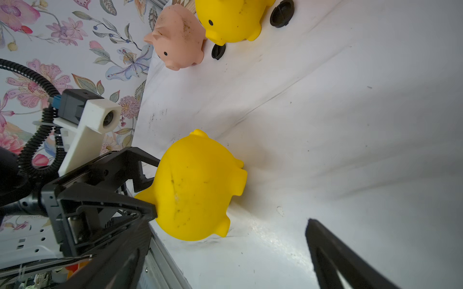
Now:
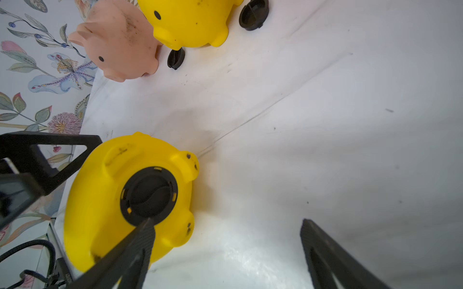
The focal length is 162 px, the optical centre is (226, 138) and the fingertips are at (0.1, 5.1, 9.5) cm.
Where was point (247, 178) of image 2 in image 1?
[269, 138]
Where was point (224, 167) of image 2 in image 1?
[253, 132]
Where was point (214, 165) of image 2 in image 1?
[246, 130]
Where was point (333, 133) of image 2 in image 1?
[330, 104]
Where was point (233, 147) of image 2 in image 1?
[260, 117]
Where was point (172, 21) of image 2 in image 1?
[220, 26]
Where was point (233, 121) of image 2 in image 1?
[261, 98]
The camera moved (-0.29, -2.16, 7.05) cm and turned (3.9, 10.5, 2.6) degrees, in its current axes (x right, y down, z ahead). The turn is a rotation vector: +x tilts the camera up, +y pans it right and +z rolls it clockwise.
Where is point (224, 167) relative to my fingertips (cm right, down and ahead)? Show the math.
Match in image 1: (253, 132)
Lens distortion: small
Corrected for the turn = (253, 132) rotated by (-3.9, -10.5, -2.6) degrees = (223, 143)
Shift in y = 143 - 167 = -24 px
Pixels from centre = 143 - 138 = 5 px
Depth = (focal length * move down - pixels from centre * move ahead) / shift = (162 * (-2.16) - 5 * 7.05) / (-24) = (-349.92 - 35.25) / (-24) = -385.17 / (-24) = 16.0 cm
Right of the camera ~ -0.2 cm
Down from the camera ~ 2.7 cm
From the fingertips = (right, down, depth) - fingertips = (-0.2, 2.7, 16.0) - (0.1, 5.1, 9.5) = (-0.3, -2.4, 6.5) cm
Between the fingers? no
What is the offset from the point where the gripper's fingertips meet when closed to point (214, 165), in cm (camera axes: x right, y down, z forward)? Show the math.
Match in image 1: (246, 130)
Lens distortion: small, but non-square pixels can throw off triangulation
Depth ~ 17.6 cm
Right of the camera ~ -1.3 cm
Down from the camera ~ 2.7 cm
From the fingertips = (right, down, depth) - fingertips = (-1.3, 2.7, 17.6) - (0.1, 5.1, 9.5) = (-1.4, -2.4, 8.1) cm
Between the fingers? no
